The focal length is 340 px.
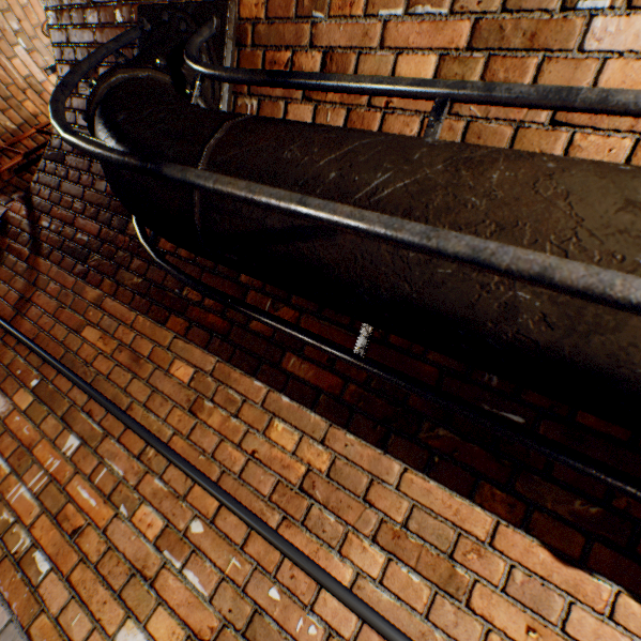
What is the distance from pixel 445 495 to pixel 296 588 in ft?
1.94

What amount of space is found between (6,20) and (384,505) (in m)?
4.85

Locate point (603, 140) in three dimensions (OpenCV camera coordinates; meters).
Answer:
(0.83, -0.52, 1.01)

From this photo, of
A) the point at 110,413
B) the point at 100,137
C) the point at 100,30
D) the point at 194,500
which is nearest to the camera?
the point at 100,137

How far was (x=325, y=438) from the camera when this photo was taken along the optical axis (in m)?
1.33

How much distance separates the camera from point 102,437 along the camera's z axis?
161 cm

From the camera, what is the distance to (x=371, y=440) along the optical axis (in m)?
1.27

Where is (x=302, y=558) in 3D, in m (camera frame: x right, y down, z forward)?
(-0.06, 0.81, 1.15)

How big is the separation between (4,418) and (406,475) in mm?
2053

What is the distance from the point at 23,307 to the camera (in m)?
2.21

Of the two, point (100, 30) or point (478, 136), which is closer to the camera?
point (478, 136)

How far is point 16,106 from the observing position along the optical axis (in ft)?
10.7

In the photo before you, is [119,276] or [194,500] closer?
[194,500]

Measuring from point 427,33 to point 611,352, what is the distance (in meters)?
1.21

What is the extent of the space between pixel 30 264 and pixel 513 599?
316 cm

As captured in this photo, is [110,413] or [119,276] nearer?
[110,413]

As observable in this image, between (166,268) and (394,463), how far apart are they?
1.14m

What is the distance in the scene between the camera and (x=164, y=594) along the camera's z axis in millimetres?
1225

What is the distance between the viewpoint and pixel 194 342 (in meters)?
1.69

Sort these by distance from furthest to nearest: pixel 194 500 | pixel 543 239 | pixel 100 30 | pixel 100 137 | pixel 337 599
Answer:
pixel 100 30, pixel 194 500, pixel 100 137, pixel 337 599, pixel 543 239

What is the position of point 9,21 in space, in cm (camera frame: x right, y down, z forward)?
(-278, -266, 307)

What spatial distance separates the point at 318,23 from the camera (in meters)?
1.35

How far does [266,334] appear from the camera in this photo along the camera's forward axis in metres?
1.55
